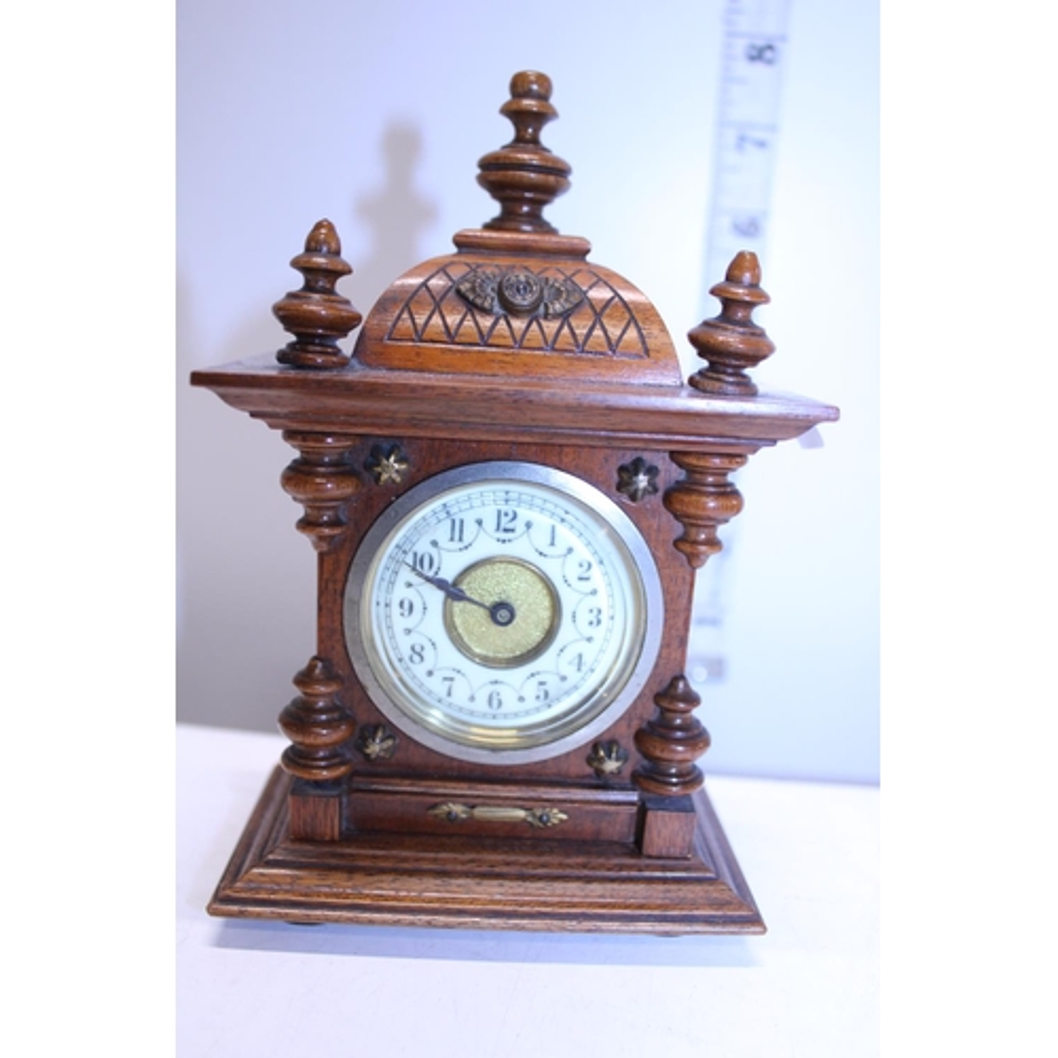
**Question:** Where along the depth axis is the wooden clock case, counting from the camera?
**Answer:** 37.1 cm

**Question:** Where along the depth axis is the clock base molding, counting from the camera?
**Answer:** 40.0 cm

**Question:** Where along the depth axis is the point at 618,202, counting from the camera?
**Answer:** 49.2 cm

